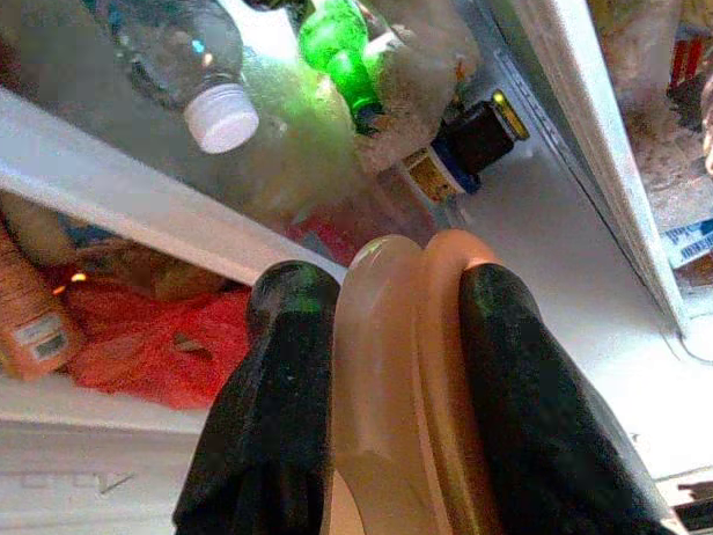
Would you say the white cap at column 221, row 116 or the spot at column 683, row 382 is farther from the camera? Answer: The spot at column 683, row 382
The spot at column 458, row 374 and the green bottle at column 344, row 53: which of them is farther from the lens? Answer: The green bottle at column 344, row 53
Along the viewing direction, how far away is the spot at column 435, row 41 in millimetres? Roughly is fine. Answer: About 434mm
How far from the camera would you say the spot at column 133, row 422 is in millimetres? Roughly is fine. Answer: About 369mm
